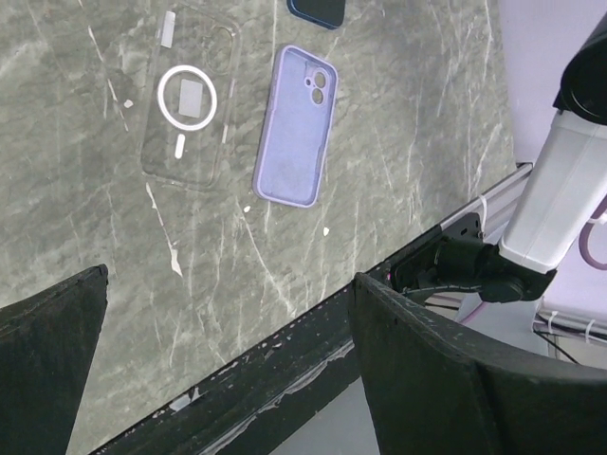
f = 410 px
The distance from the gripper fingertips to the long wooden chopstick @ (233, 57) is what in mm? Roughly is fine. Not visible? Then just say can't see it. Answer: can't see it
Which side of the fingers is the black rail @ (288, 374) on, and how far over in mm? Roughly is fine. Not visible? Then just say can't see it. Answer: 54 right
